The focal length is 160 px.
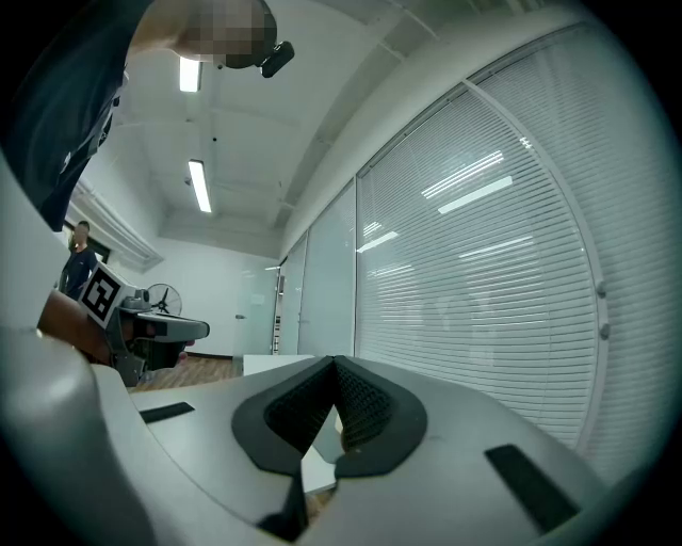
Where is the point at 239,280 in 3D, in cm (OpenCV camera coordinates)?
(-232.6, 11.9, 330.9)

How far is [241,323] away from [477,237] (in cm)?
397.6

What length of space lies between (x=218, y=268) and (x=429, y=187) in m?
4.035

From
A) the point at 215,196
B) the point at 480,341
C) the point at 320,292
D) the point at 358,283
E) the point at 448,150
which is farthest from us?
the point at 215,196

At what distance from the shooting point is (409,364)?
2.016ft

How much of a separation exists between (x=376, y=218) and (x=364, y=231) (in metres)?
0.126

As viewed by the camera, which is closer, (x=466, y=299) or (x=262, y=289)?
(x=466, y=299)

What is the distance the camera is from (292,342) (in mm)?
1990

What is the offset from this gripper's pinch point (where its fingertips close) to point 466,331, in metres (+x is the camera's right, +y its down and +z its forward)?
(0.420, 0.131, 0.336)

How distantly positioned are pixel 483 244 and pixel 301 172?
2779 mm

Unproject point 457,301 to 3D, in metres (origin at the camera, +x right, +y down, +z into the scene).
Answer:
(0.406, 0.089, 0.490)

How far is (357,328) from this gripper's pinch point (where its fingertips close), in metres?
0.892

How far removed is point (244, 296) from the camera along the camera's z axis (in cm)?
330.2

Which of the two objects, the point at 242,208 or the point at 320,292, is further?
the point at 242,208

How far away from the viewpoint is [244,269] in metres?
3.429

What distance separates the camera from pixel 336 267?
4.216 ft

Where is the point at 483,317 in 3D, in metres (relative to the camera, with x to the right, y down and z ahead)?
(0.443, 0.130, 0.401)

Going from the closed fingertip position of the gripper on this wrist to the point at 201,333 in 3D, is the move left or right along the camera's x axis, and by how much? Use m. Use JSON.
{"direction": "left", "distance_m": 0.234}

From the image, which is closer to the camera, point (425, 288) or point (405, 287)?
point (425, 288)

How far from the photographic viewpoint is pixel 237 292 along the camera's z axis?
3.237 metres

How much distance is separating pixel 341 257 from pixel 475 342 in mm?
1008

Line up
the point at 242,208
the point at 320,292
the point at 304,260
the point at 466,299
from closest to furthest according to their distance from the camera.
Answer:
the point at 466,299
the point at 320,292
the point at 304,260
the point at 242,208

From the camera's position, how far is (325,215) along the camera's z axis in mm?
1687

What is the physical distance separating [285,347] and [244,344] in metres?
1.540

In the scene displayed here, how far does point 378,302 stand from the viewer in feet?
2.776

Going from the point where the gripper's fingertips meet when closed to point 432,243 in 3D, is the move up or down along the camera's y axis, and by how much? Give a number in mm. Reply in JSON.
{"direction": "up", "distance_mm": 186}

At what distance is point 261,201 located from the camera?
3.015 m
